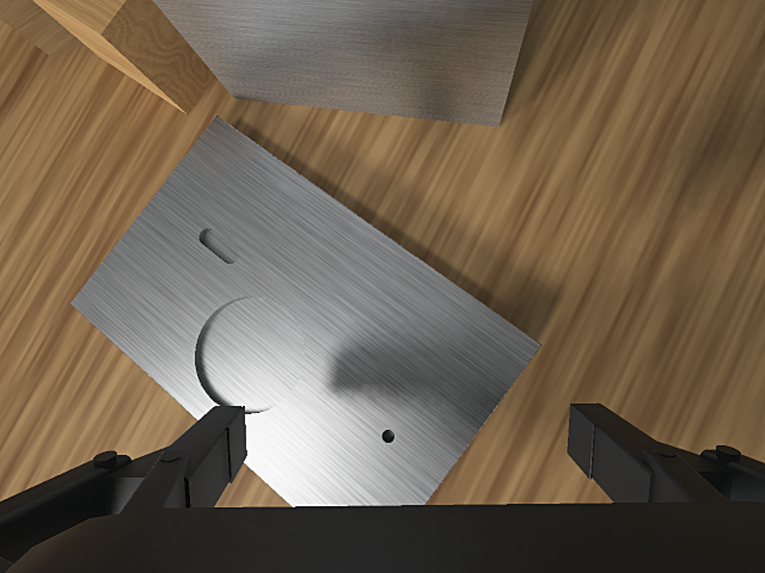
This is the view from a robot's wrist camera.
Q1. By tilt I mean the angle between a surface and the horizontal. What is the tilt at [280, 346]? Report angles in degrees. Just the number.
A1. 0

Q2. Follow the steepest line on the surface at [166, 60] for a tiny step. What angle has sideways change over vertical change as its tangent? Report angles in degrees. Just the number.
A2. 0

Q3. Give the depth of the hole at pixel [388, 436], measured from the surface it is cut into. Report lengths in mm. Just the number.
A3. 6

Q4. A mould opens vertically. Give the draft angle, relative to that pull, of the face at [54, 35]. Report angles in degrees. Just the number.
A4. 0

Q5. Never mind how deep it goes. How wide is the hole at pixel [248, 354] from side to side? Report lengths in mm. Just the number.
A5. 52

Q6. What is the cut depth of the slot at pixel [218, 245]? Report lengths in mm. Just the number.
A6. 4

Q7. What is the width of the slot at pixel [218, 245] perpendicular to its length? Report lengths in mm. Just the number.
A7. 8

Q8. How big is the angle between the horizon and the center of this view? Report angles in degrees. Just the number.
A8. 79

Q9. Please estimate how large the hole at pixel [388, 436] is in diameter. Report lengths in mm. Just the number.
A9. 5

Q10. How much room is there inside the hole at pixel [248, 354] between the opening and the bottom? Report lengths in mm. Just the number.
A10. 4

